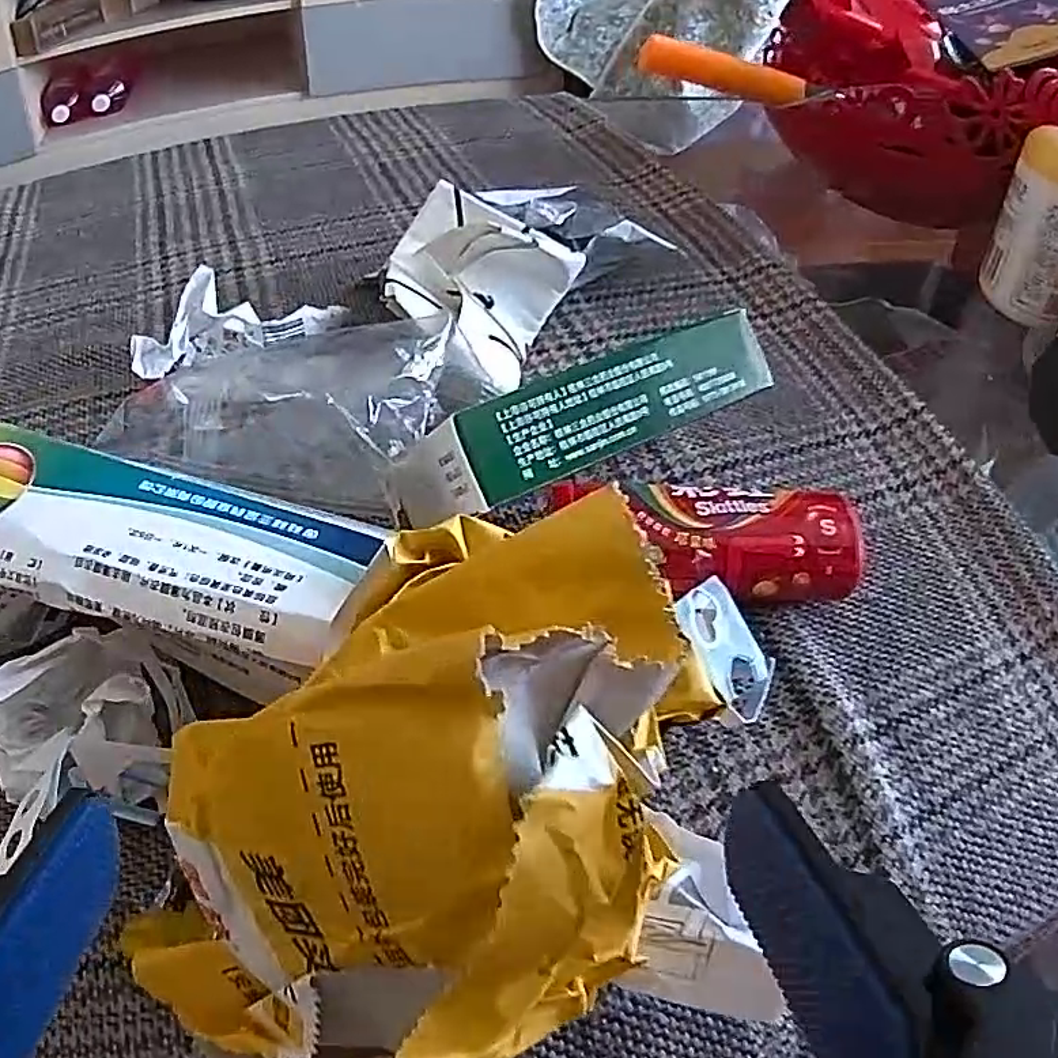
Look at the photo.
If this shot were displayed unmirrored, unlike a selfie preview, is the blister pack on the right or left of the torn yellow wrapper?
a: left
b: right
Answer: b
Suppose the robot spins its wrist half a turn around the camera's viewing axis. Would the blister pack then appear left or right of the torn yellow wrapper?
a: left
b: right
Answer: a
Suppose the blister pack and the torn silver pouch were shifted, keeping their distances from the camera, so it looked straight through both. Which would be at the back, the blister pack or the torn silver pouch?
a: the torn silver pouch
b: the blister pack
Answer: a
